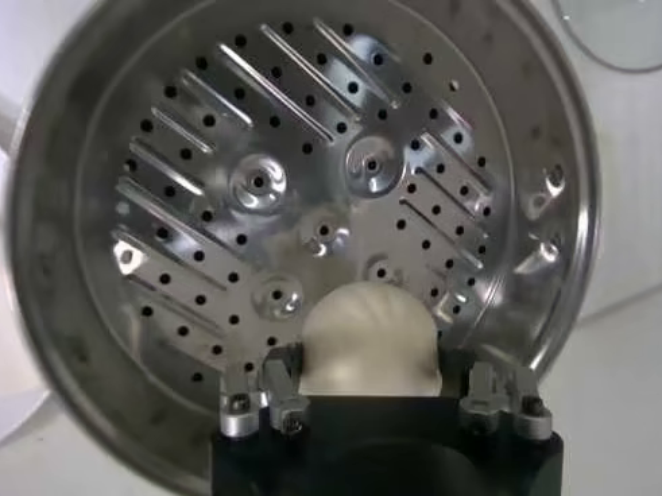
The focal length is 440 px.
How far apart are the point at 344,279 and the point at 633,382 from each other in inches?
14.54

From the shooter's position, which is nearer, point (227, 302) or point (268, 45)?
point (268, 45)

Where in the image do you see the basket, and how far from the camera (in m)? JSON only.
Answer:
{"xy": [305, 201], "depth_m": 0.281}

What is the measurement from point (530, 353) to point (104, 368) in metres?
0.247

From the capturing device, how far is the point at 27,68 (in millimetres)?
347

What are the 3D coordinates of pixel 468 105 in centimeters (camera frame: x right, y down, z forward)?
(9.2, -9.5, 29.0)

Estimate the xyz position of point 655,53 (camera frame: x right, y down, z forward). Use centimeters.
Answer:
(38.1, -22.8, 49.8)

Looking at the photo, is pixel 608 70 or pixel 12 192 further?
pixel 608 70

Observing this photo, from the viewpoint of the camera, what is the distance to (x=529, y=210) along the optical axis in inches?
11.89

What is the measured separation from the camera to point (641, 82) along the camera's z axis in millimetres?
504

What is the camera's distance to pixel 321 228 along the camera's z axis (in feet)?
0.944

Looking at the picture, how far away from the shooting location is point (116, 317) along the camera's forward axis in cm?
26.8

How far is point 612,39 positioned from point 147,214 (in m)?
0.520

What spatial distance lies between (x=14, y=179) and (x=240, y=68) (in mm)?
128

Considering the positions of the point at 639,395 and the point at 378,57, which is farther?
the point at 639,395

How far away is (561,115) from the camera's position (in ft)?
0.789

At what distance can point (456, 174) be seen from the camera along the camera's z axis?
0.301 m

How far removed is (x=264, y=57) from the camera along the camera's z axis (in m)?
0.253
